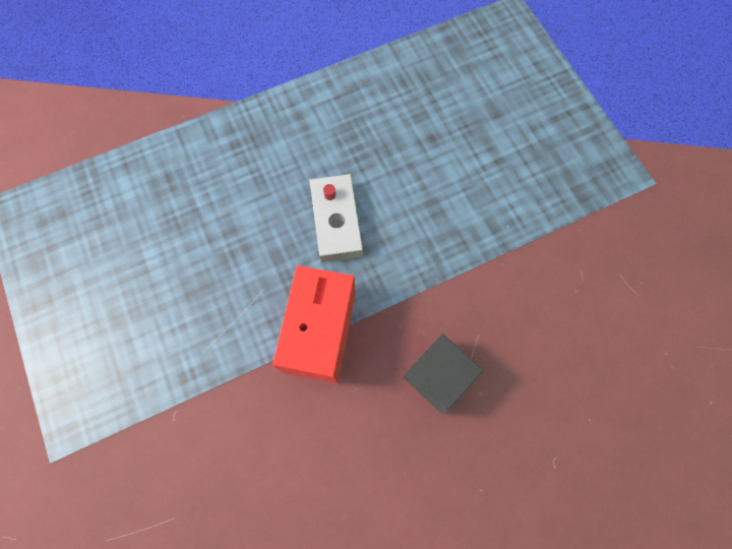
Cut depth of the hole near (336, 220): 1.4 cm
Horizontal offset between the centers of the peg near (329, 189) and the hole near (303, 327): 10.6 cm
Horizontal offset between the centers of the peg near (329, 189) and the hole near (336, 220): 2.1 cm
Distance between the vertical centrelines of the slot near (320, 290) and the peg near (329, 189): 8.1 cm
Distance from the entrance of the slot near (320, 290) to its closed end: 0.4 cm
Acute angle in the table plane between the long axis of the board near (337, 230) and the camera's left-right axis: 81 deg
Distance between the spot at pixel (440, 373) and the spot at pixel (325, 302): 8.4 cm
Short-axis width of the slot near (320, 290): 0.6 cm
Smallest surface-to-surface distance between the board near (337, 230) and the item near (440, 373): 8.2 cm
